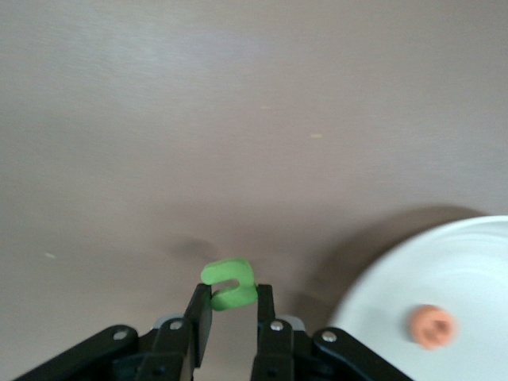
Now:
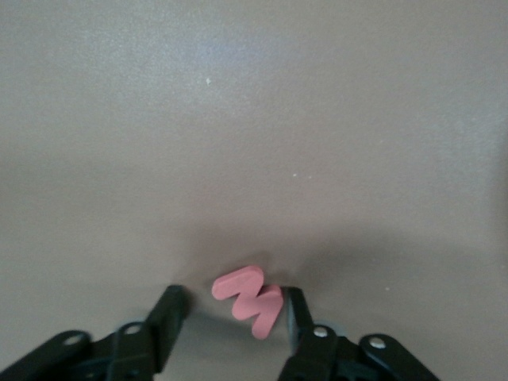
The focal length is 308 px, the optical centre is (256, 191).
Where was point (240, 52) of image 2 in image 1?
[70, 234]
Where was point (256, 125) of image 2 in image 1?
[82, 289]
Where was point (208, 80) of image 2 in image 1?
[44, 252]
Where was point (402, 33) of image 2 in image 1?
[199, 230]
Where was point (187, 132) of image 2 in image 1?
[26, 289]
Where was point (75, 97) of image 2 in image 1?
out of view
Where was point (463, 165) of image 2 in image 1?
[242, 327]
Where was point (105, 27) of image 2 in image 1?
out of view
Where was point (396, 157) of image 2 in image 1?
hidden
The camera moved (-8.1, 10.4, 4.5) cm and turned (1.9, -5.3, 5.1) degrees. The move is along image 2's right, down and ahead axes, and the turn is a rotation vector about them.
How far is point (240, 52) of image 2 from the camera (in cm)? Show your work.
In image 1: (70, 234)
Lens distortion: small
Corrected for the turn = (70, 234) rotated by (-1.9, 5.3, -5.1) degrees = (111, 257)
Disparity in y = 257 - 52 = 205 px
Pixels from centre = 257 - 191 = 66 px
Depth = (focal length * move down - pixels from centre * move ahead) / disparity = (308 * 10.4 - 66 * 4.5) / 205 = (3203.2 - 297) / 205 = 2906.2 / 205 = 14.2 cm
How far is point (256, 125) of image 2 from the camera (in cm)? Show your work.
In image 1: (82, 289)
Lens distortion: small
Corrected for the turn = (82, 289) rotated by (-1.9, 5.3, -5.1) degrees = (125, 309)
Disparity in y = 309 - 125 = 184 px
Pixels from centre = 309 - 191 = 118 px
Depth = (focal length * move down - pixels from centre * move ahead) / disparity = (308 * 10.4 - 118 * 4.5) / 184 = (3203.2 - 531) / 184 = 2672.2 / 184 = 14.5 cm
